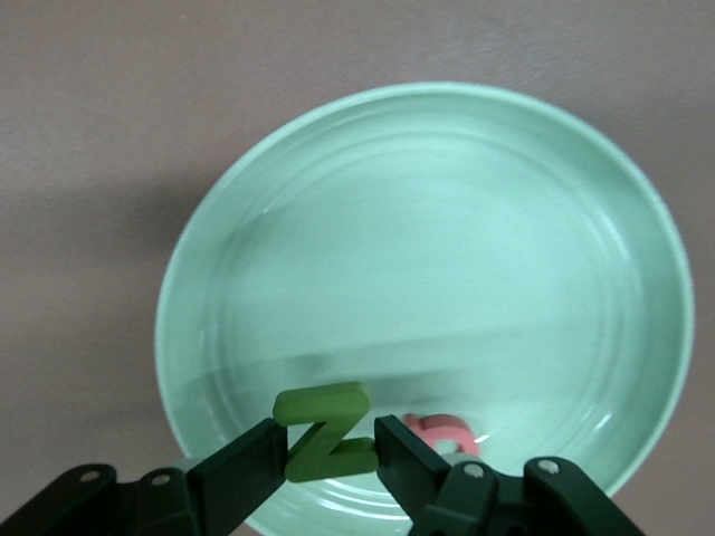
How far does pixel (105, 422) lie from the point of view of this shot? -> It's about 19.1cm away.
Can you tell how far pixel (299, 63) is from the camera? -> The depth is 15.4cm.
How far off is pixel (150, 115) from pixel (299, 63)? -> approx 5.8cm
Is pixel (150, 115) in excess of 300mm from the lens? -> no
